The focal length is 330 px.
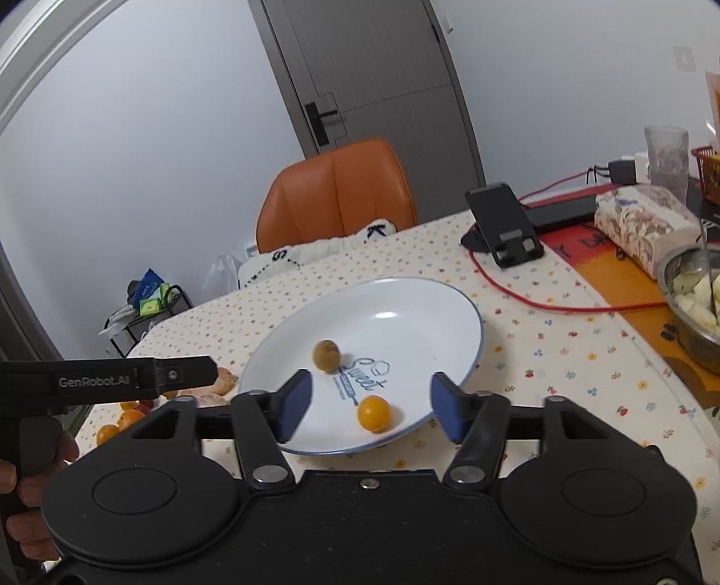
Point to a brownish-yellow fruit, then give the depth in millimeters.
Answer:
(326,354), 288 millimeters

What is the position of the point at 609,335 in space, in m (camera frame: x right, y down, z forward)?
(0.194, 0.031, 0.221)

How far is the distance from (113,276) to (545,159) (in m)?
2.48

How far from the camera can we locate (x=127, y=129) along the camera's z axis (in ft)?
4.47

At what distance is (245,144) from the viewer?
1535 millimetres

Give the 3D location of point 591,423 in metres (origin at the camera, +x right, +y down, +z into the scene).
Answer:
(0.057, 0.032, 0.068)

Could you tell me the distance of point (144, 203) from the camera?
1.58 m

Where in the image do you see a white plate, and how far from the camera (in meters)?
(405, 311), 0.321 meters

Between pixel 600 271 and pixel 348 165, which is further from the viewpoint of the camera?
pixel 348 165

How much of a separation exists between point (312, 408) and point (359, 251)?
1.102ft

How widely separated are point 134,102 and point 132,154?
315 mm

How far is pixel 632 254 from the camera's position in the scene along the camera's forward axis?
0.28 meters

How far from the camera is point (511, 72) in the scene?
971 mm

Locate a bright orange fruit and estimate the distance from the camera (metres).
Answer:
[374,413], 0.218 metres

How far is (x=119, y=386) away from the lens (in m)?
0.12

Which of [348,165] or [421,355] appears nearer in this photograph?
[421,355]

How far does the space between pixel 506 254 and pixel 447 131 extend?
149.6cm

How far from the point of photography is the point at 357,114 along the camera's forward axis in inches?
59.81

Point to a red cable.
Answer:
[563, 308]

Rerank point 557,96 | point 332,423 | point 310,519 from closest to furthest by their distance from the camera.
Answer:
point 310,519, point 332,423, point 557,96

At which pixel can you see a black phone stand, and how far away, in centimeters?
(506, 225), 37.9 centimeters

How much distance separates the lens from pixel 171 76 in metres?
1.28
